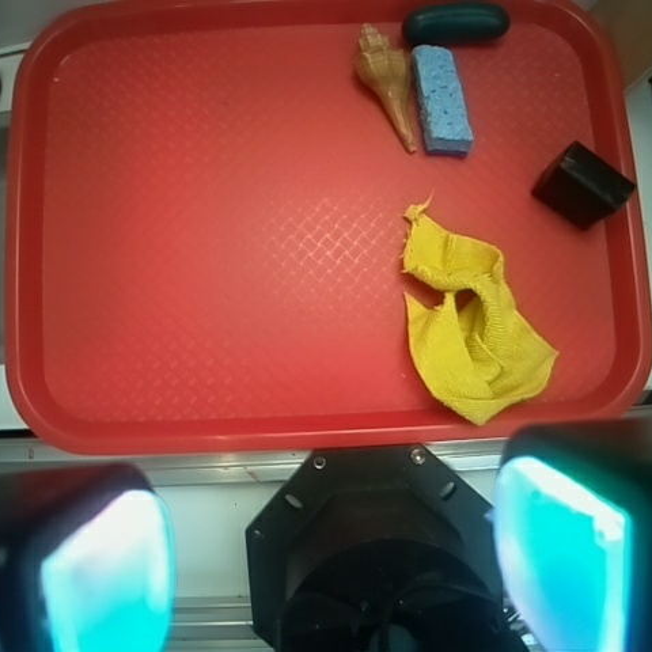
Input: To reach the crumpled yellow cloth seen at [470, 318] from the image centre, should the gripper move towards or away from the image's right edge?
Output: Towards
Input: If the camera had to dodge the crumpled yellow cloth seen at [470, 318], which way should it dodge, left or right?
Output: Left
